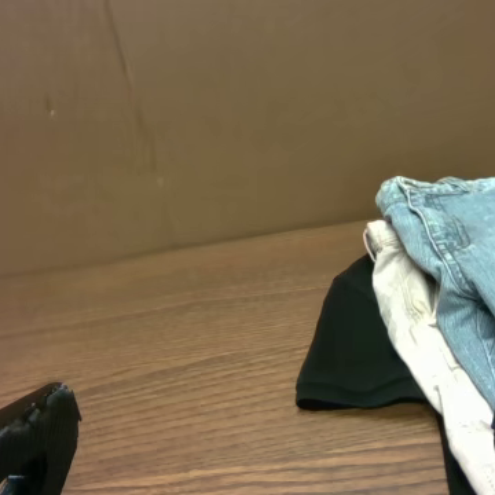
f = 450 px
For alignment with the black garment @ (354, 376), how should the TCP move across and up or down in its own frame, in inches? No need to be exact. Right 2 in, then down 7 in.
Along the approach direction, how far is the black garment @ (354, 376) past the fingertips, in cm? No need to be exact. 21 cm.
